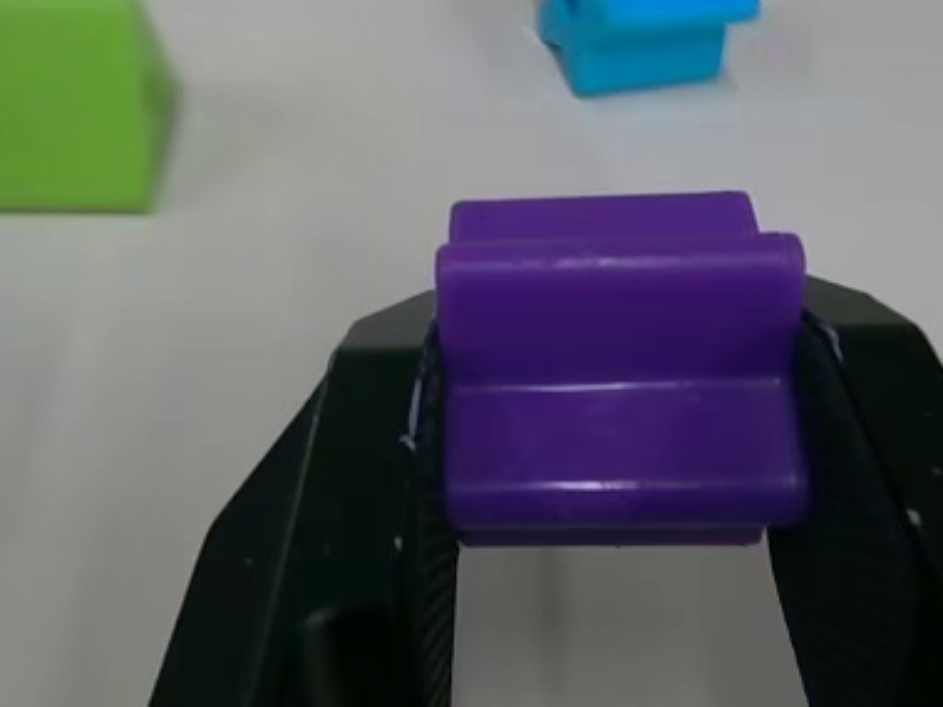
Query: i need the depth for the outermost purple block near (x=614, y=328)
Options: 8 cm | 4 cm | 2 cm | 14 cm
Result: 8 cm
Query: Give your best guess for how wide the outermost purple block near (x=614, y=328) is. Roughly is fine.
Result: 3 cm
